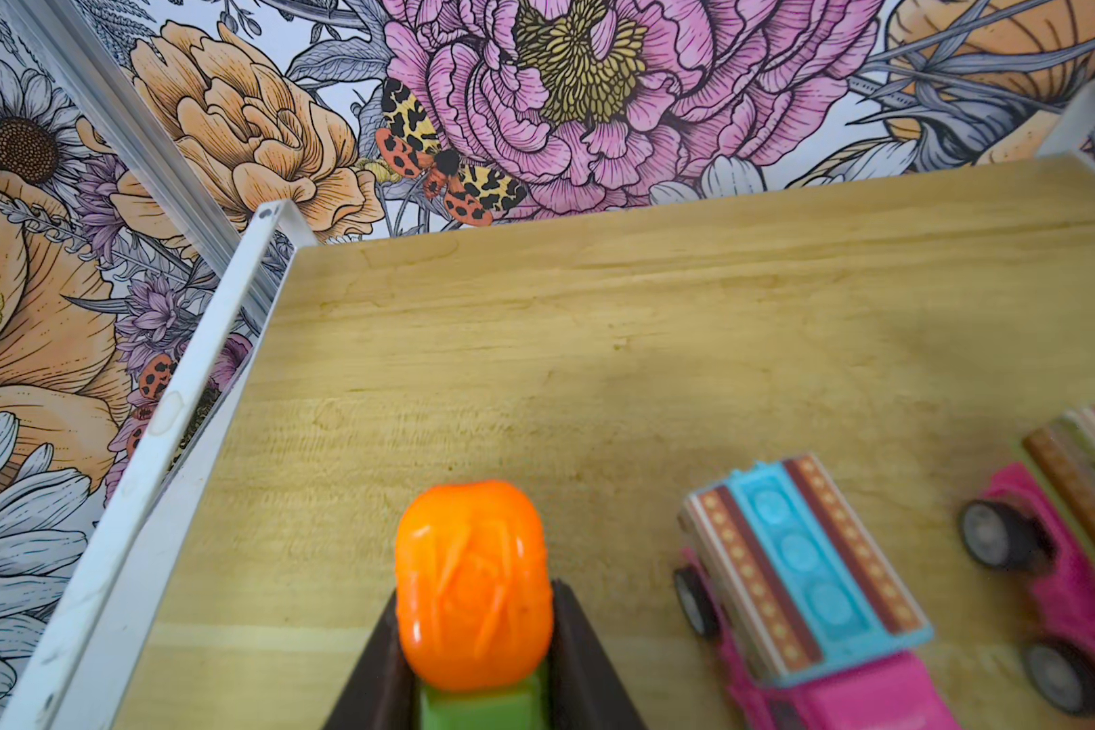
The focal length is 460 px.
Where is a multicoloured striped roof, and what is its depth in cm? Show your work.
Pixel: (822, 609)
Edges: (724, 607), (870, 537)
Size in the image = √((870 - 724)² + (607 - 537)²) = 162 px
Actual size ≈ 2.6 cm
Distance from the camera = focal length × actual size / size in the image = 460 × 2.6 / 162 = 7.4 cm
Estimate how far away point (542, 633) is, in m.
0.074
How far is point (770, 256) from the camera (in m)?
0.154
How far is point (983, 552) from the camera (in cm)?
9.5
